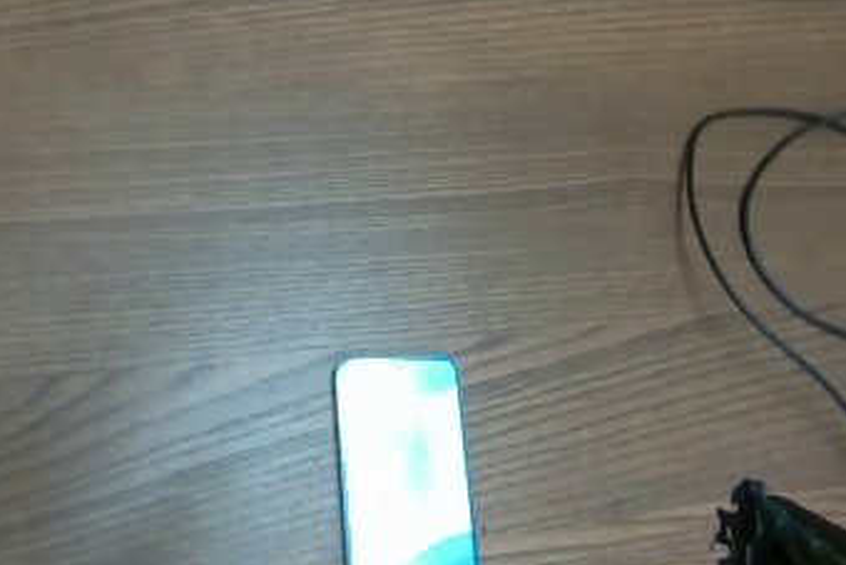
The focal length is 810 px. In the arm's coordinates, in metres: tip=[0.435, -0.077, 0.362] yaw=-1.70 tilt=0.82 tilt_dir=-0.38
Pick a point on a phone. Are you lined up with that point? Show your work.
Phone: pixel (411, 548)
Where the gripper would land if lowered vertically: (168, 523)
Offset right in the picture ≈ 0.134 m
Offset up in the picture ≈ -0.012 m
Picture right, in the arm's axes = (cos(yaw), sin(yaw)) = (cos(-1.70), sin(-1.70)) = (-0.129, -0.992)
Picture up, in the arm's axes = (-sin(yaw), cos(yaw)) = (0.992, -0.129)
Move = offset right · picture right + offset up · picture up = 0.134 · (-0.129, -0.992) + (-0.012) · (0.992, -0.129) = (-0.029, -0.131) m
Target = tip + move = (0.435, -0.077) + (-0.029, -0.131) = (0.406, -0.208) m
Length of the move = √((-0.029)² + (-0.131)²) = 0.134 m
Lined up (within 0.02 m)? 0.134 ≥ 0.02, so no
